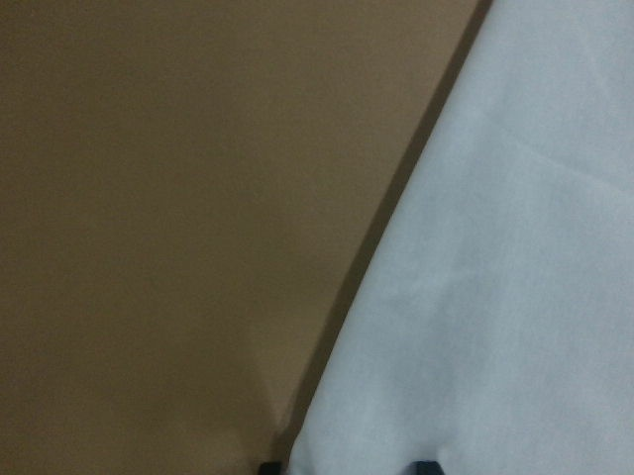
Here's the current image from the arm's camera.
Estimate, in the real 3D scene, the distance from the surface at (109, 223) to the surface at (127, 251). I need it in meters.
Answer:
It's about 0.011 meters.
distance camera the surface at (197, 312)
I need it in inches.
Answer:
About 6.0 inches from the camera.
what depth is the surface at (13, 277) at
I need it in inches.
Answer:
Estimated at 5.7 inches.
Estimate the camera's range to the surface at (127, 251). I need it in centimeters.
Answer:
Roughly 14.9 centimeters from the viewpoint.
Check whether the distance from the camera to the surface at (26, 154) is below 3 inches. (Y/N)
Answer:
N
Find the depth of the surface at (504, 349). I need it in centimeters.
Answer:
16.3 centimeters, roughly.
